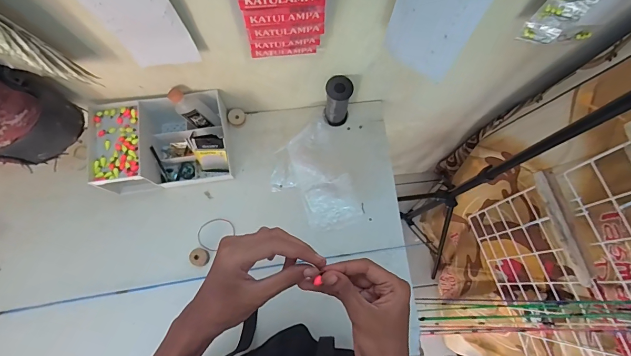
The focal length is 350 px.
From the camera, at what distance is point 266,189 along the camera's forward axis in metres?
0.70

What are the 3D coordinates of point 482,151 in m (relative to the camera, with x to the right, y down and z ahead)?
(0.425, -0.066, 0.898)

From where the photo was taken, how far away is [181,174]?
694mm

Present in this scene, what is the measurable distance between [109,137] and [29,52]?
9.27 inches

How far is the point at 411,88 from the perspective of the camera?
2.379ft

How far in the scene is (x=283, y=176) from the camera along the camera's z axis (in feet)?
2.30

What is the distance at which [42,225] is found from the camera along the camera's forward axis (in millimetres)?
673

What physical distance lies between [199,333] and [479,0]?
1.406 feet

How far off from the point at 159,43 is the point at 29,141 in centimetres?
26.8

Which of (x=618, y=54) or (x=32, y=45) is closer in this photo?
(x=32, y=45)

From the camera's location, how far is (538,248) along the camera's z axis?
0.69 m

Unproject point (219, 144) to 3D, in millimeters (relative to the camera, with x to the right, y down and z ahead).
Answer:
(-174, -60, 636)

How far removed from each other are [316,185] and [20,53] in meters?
0.47

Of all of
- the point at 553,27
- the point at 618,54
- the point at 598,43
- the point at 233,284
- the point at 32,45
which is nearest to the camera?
the point at 233,284

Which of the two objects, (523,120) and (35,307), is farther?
(523,120)

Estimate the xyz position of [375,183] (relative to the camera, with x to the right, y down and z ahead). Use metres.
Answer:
(0.119, 0.010, 0.696)

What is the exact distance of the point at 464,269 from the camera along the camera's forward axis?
1.10m

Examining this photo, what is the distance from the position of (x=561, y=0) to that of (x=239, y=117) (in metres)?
0.55

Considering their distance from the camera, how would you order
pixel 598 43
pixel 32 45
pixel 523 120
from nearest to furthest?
pixel 32 45, pixel 598 43, pixel 523 120

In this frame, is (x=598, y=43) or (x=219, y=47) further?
(x=598, y=43)

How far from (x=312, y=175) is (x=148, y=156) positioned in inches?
11.97

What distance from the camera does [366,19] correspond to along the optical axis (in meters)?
0.50

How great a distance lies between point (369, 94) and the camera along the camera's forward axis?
70.9 centimetres
